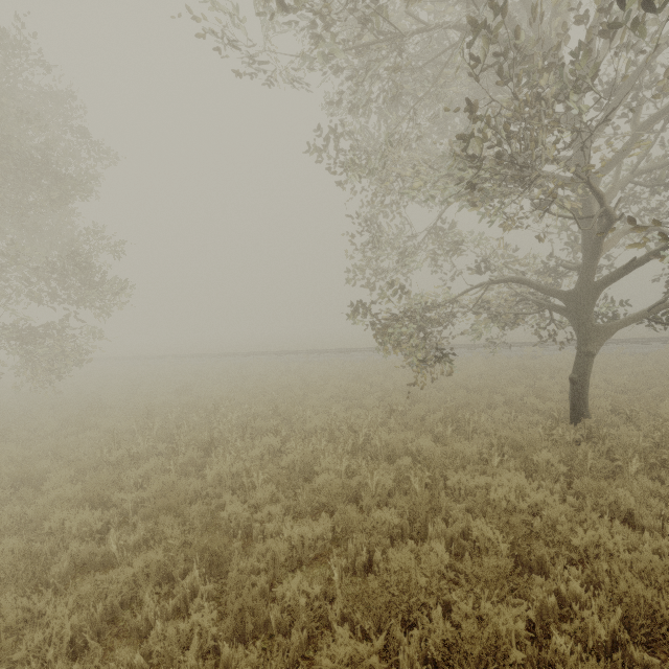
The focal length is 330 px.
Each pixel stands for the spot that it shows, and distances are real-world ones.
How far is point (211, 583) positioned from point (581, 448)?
694 cm

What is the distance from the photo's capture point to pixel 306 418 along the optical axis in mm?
10539

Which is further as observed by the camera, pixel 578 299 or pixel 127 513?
pixel 578 299

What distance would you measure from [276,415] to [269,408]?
415 mm

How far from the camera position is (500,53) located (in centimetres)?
468

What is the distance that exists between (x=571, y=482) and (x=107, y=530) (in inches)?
346

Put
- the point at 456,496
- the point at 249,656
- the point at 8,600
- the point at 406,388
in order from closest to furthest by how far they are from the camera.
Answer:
the point at 249,656 → the point at 8,600 → the point at 456,496 → the point at 406,388

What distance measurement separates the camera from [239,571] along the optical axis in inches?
180

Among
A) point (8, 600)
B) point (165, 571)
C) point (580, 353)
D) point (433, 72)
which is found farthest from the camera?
point (433, 72)

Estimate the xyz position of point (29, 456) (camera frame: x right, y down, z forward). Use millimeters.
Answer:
(-7850, 3137, 8617)

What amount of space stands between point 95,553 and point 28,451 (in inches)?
230

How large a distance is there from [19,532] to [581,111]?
11.1 meters

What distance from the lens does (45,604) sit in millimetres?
4188

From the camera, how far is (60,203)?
11.4 meters

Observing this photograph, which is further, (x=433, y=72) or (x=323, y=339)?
(x=323, y=339)

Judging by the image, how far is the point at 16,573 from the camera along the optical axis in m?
4.55

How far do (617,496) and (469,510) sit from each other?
2.23 m

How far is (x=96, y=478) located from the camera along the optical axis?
6.55 meters

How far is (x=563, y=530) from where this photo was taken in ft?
14.8

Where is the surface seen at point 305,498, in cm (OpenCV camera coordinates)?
(-52, 296, 605)

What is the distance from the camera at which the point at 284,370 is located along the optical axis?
2091cm

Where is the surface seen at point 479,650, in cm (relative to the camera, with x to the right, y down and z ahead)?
(135, 295, 312)

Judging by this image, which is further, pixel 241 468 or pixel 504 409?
pixel 504 409
